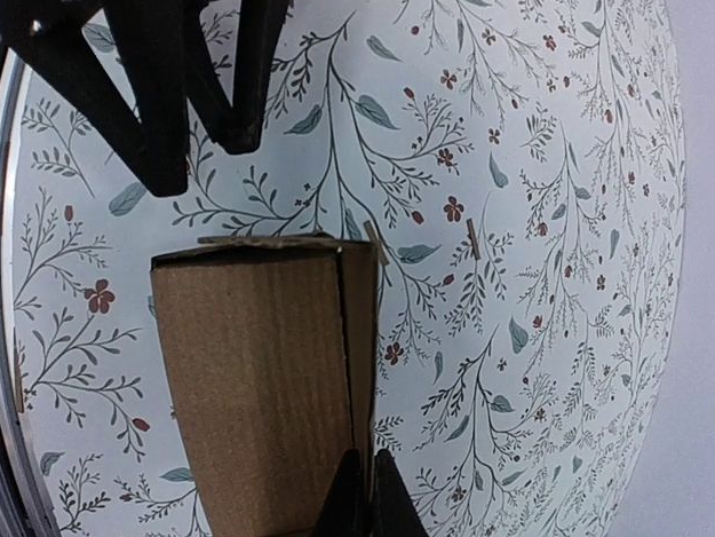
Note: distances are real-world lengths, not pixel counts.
1. How far is pixel (263, 457) to pixel (105, 41)? Tell me briefly.
~22.6 cm
2. Can you tell me whether pixel (105, 41) or pixel (435, 299) is closer to the camera? Tell me briefly.
Going with pixel (105, 41).
3. Compared with pixel (263, 457), is pixel (654, 164) farther from the camera? Answer yes or no.
yes
4. camera distance: pixel (122, 154) less than pixel (410, 152)? Answer yes or no.
yes
5. Depth reading at pixel (209, 157)? Tell me briefly.
It's roughly 19.8 cm from the lens.
